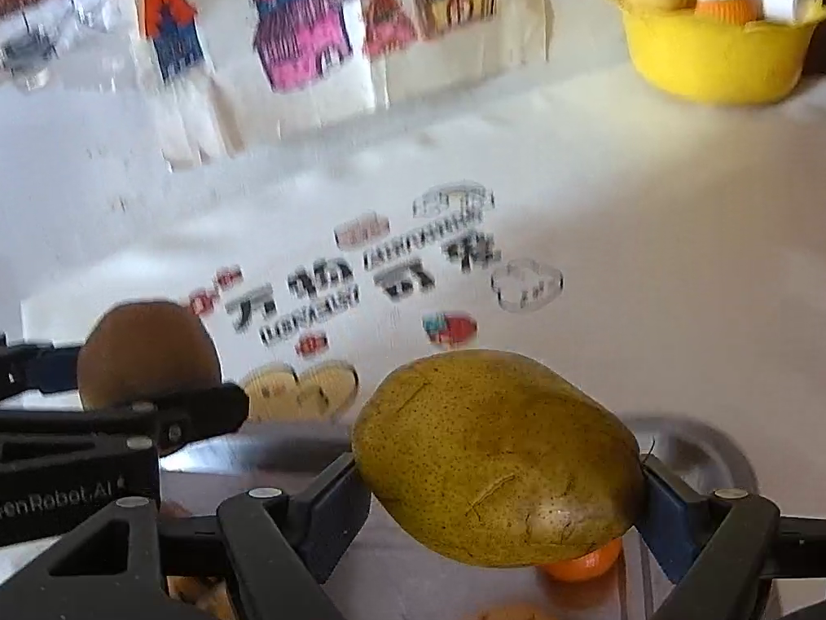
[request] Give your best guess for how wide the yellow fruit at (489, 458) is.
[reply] About 0.058 m.
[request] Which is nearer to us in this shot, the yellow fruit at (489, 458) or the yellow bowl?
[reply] The yellow fruit.
